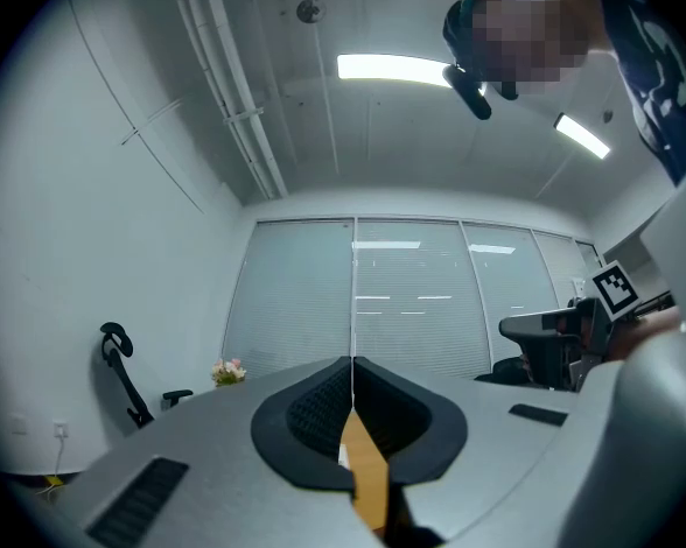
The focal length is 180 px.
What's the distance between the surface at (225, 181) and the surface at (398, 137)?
2.20 m.
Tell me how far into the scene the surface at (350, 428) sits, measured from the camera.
0.72 m.
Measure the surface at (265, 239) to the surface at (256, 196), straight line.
0.77 m.
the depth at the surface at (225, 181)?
1.62 m.
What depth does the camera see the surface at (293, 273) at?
1.55 m.
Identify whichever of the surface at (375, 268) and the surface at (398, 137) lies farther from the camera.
The surface at (398, 137).
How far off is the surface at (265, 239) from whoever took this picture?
1.75 m.
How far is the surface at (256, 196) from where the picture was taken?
2.04 m.
